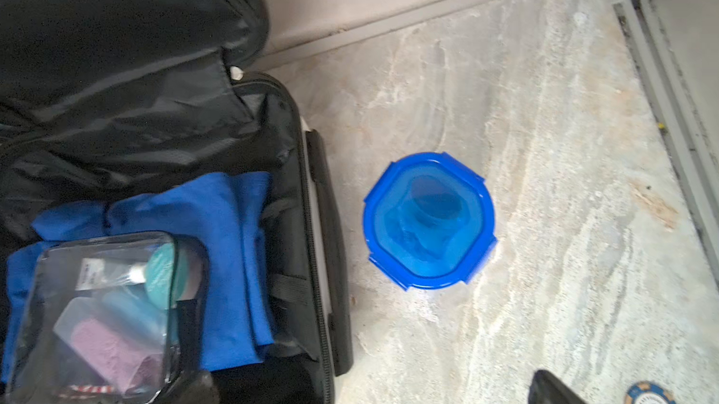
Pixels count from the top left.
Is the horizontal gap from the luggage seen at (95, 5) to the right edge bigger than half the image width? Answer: Yes.
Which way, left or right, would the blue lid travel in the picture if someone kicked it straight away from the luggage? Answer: Right.
